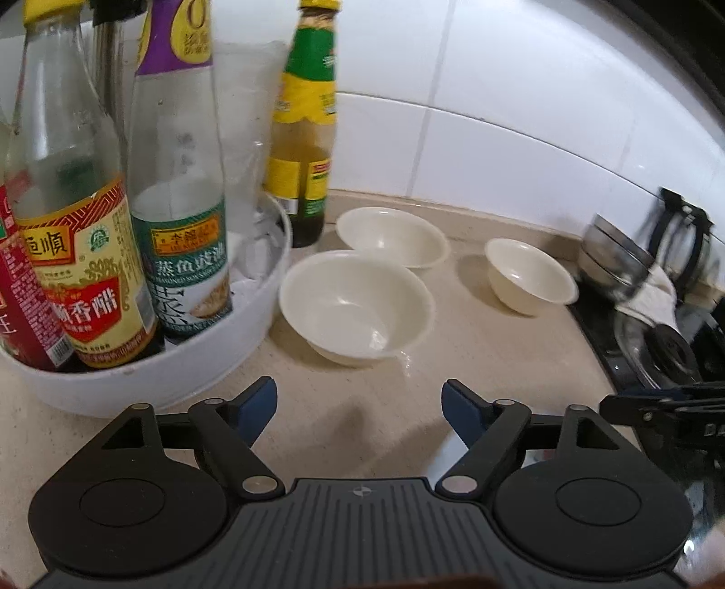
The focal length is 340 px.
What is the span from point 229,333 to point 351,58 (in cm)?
31.2

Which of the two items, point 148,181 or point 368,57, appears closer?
point 148,181

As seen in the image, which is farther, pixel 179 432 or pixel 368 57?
pixel 368 57

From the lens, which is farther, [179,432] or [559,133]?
[559,133]

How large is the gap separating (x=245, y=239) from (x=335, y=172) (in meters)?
0.171

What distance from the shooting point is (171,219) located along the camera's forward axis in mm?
156

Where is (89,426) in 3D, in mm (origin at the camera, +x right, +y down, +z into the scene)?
(-191, 83, 169)

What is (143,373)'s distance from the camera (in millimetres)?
159

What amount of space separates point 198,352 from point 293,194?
19.6 centimetres

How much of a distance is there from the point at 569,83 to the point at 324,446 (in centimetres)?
49.1

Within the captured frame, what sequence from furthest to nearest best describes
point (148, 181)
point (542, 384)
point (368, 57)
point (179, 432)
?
1. point (368, 57)
2. point (542, 384)
3. point (148, 181)
4. point (179, 432)

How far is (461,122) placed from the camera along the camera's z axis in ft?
1.153

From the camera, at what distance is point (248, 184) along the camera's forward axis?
0.241 meters

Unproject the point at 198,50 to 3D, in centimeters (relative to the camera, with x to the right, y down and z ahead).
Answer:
(-7.7, -12.1, 11.2)

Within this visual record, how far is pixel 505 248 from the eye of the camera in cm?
37.2

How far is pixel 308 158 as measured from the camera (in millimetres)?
298

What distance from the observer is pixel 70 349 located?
0.500 ft

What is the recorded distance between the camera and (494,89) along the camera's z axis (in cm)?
32.2

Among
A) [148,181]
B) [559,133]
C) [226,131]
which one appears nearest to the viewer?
[148,181]

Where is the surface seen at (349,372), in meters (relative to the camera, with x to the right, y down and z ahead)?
(-0.009, 0.049, 0.252)

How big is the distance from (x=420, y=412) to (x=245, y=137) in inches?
9.44

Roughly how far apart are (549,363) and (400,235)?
0.687ft

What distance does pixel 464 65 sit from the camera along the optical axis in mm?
304
